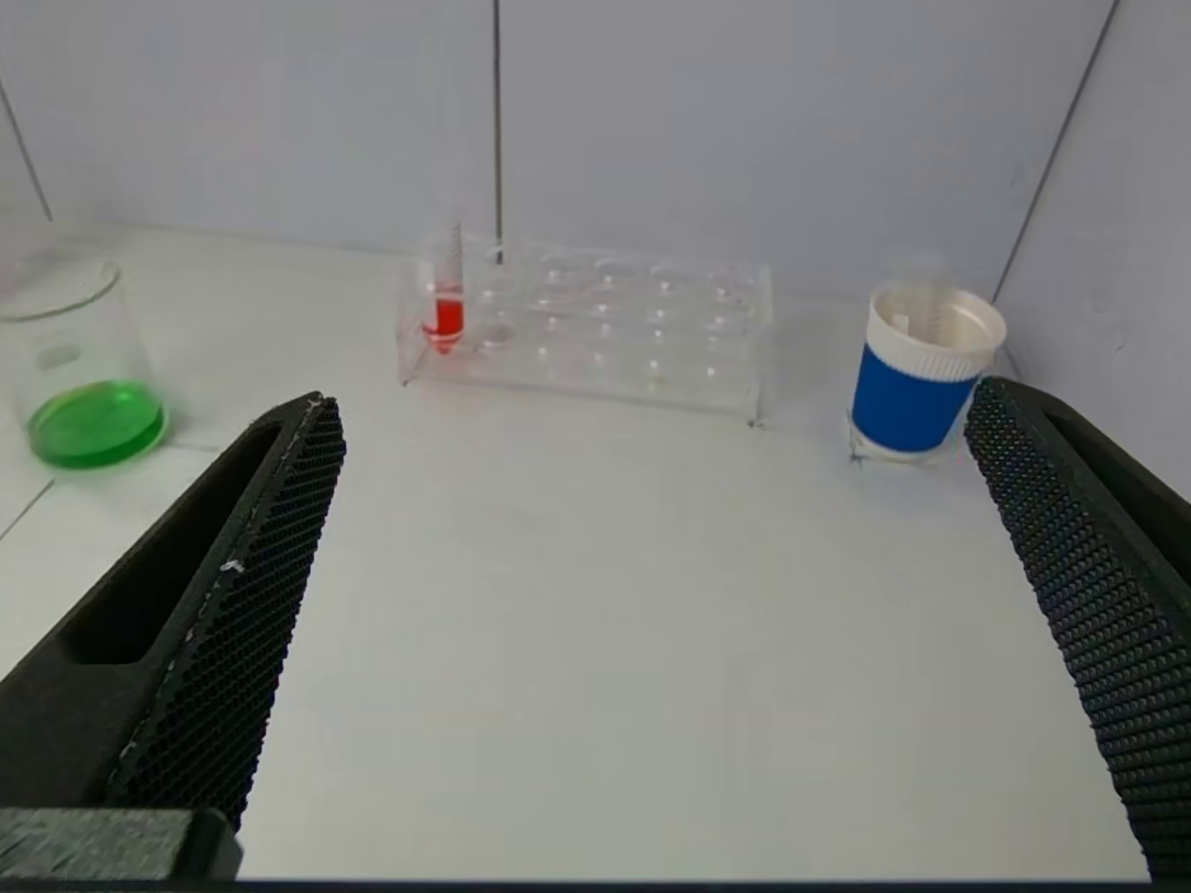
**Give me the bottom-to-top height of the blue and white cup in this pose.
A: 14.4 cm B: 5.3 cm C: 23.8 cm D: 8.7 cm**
D

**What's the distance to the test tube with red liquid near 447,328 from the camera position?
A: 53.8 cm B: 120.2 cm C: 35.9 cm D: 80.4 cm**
A

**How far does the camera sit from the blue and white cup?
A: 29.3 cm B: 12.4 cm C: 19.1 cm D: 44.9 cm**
D

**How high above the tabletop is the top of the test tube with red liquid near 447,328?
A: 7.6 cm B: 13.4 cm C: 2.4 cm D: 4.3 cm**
A

